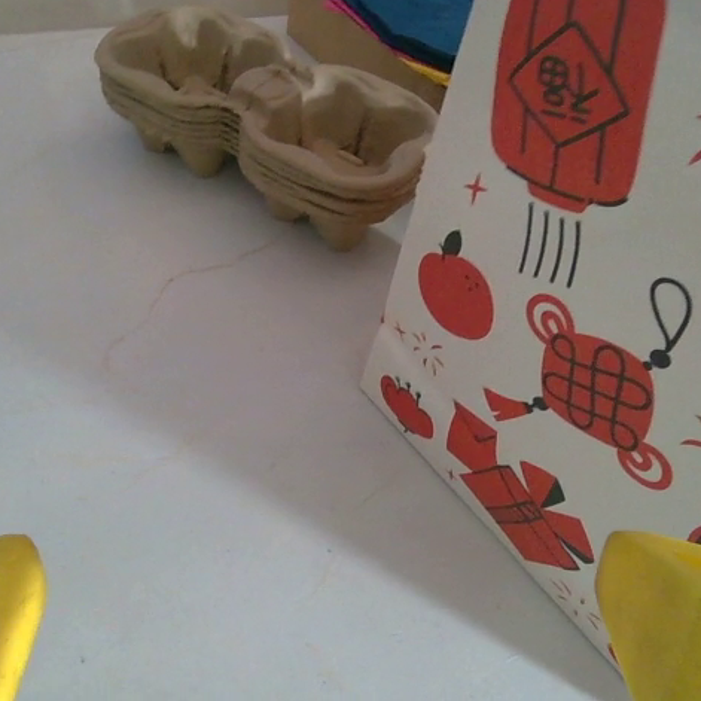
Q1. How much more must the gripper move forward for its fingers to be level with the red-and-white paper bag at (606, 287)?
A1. around 7.8 centimetres

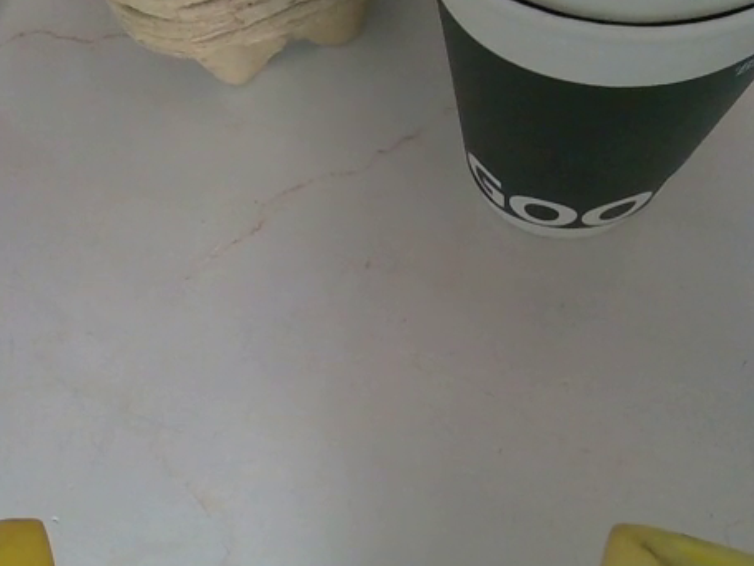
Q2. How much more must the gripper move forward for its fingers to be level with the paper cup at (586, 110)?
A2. around 7.1 centimetres

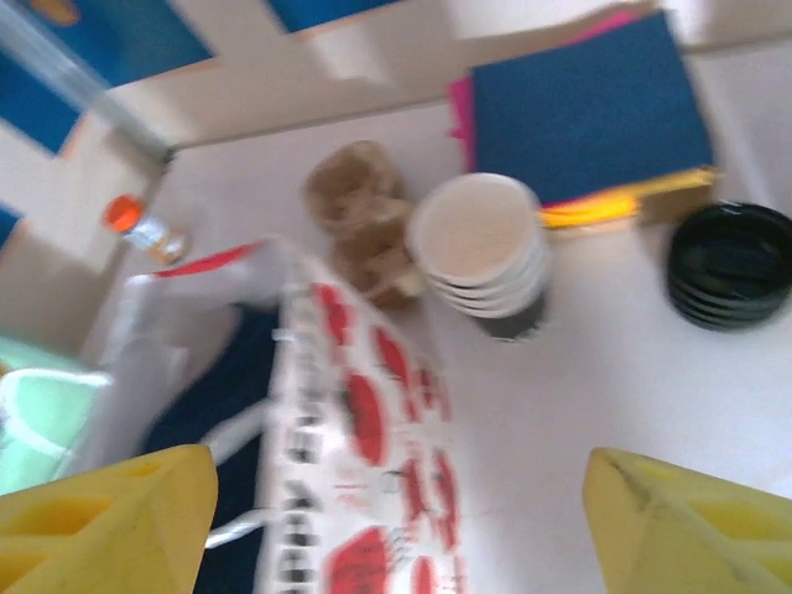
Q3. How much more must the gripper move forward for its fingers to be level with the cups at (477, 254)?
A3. around 24.3 centimetres

